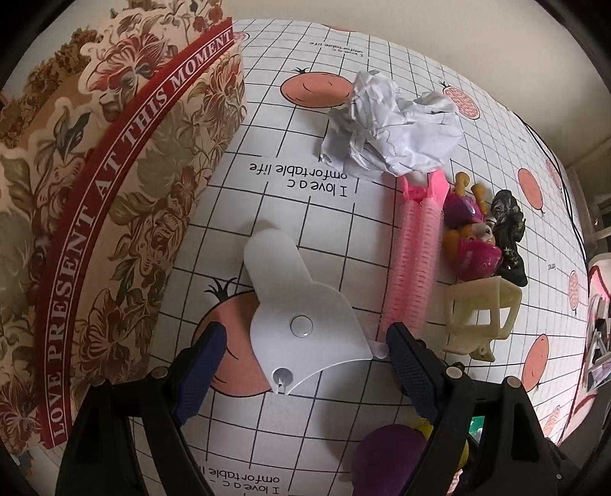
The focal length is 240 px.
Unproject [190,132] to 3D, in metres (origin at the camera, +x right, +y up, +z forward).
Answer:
(-0.058, 0.067, 0.097)

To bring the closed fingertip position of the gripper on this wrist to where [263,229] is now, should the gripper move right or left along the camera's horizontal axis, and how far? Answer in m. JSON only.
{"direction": "left", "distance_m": 0.025}

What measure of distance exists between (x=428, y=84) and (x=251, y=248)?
0.962 ft

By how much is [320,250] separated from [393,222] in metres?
0.06

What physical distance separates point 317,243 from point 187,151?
9.4cm

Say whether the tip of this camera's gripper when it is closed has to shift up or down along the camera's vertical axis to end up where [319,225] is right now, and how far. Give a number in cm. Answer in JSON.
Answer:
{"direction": "up", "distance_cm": 5.8}

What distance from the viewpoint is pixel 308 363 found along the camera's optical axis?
11.2 cm

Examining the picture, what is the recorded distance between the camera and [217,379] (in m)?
0.12

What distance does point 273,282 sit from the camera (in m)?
0.12

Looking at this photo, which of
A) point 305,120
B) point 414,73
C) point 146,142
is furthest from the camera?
point 414,73

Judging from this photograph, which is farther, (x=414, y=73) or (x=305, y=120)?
(x=414, y=73)

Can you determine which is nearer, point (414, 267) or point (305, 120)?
point (414, 267)

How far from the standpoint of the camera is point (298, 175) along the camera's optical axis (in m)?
0.15

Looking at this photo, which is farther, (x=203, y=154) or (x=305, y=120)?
(x=305, y=120)

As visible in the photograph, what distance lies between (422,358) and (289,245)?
3.45 inches

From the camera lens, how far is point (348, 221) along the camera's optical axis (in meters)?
0.15

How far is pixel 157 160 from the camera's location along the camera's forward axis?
0.267 ft

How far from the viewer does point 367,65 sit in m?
0.20

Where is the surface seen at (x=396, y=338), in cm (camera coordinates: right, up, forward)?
(4.2, -3.4, 9.7)

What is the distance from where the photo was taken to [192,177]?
120 mm

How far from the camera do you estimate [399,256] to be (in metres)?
0.13

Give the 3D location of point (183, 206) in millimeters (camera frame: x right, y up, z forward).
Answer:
(-71, 32, 123)

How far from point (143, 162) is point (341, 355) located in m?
0.13

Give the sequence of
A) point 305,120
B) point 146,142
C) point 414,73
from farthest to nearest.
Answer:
point 414,73 > point 305,120 > point 146,142

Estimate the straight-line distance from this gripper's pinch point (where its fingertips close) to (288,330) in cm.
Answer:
1.8

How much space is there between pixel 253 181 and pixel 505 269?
0.589 ft

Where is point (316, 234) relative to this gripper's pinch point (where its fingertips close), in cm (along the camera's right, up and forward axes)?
(0.8, 5.2, 1.5)
